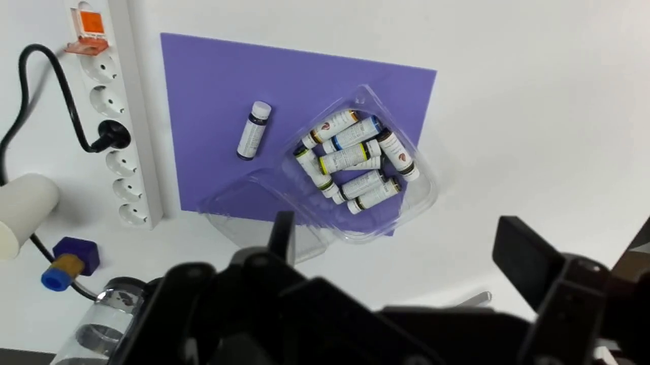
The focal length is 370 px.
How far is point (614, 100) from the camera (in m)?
0.463
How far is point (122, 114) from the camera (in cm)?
45.7
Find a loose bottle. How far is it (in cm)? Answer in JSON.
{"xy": [252, 133], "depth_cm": 47.7}
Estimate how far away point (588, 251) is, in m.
0.601
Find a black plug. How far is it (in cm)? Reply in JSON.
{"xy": [112, 136], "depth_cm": 45.8}
